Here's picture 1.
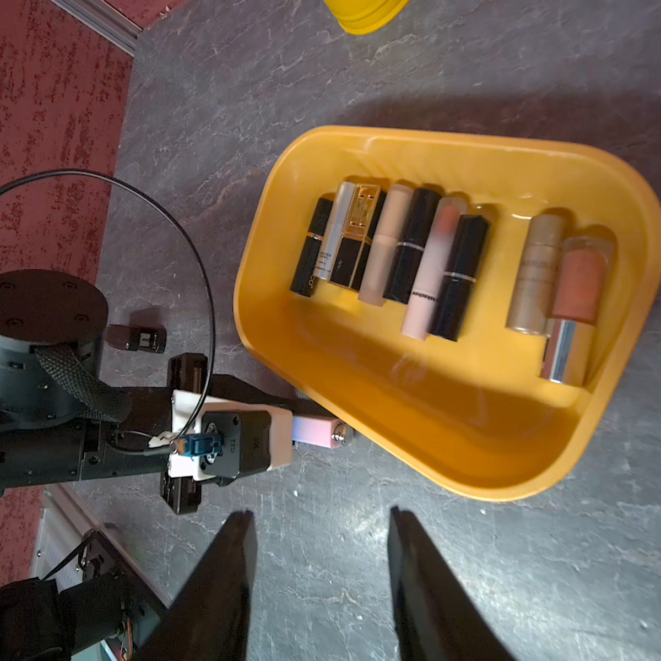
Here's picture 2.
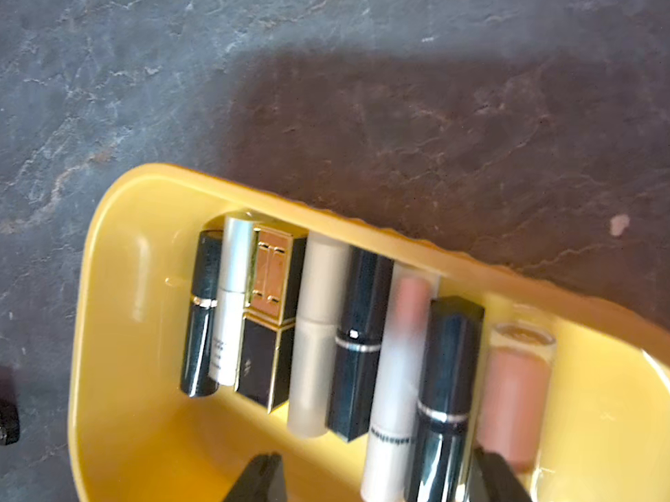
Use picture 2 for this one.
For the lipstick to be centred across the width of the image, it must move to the left.
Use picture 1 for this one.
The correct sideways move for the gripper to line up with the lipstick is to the right.
